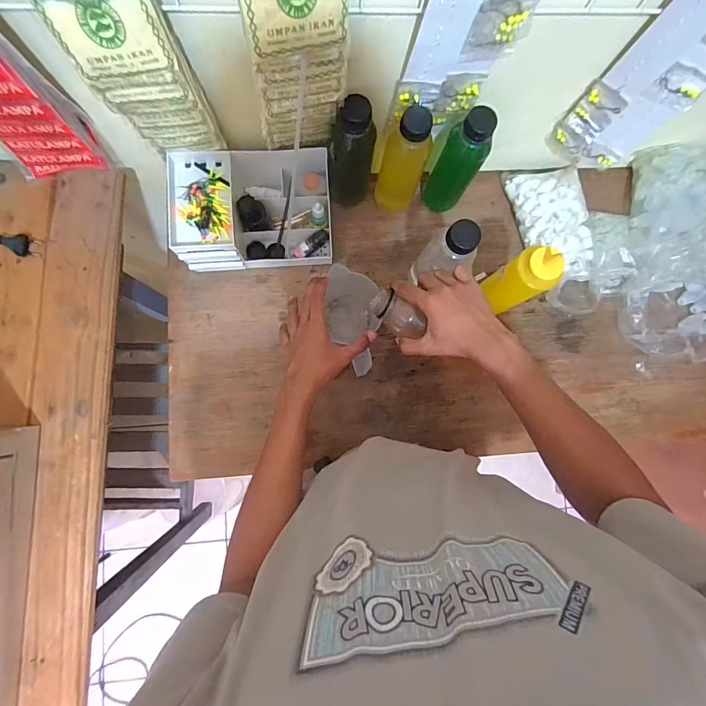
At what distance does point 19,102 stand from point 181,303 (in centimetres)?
28.8

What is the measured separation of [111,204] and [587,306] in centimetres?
76.1

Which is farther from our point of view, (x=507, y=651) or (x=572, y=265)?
(x=572, y=265)

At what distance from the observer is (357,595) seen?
224 millimetres

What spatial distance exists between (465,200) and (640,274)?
0.31m

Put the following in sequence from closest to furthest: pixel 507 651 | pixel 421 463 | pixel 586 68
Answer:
pixel 507 651 < pixel 421 463 < pixel 586 68

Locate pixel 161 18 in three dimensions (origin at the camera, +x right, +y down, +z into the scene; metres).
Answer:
(-0.174, -0.304, 0.344)

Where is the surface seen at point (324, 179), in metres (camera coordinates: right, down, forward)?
(-0.042, -0.258, 0.564)

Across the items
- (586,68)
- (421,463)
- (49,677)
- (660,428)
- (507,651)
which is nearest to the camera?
(507,651)

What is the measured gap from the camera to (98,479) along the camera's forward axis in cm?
50.2

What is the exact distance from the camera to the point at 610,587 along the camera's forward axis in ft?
0.70

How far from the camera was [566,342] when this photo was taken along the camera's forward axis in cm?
64.6

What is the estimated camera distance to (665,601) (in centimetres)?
20.4

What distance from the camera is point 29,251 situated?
0.52m

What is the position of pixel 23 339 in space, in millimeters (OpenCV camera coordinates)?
(-443, -18, 510)

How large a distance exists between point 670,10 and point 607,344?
0.44 meters

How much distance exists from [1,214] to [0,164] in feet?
0.24

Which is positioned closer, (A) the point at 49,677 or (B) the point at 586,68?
(A) the point at 49,677

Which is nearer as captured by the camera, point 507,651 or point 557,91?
point 507,651

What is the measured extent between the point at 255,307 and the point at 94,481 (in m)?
0.33

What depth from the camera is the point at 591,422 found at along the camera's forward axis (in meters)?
0.39

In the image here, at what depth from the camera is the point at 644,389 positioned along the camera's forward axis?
2.107 ft

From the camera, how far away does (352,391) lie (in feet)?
2.03
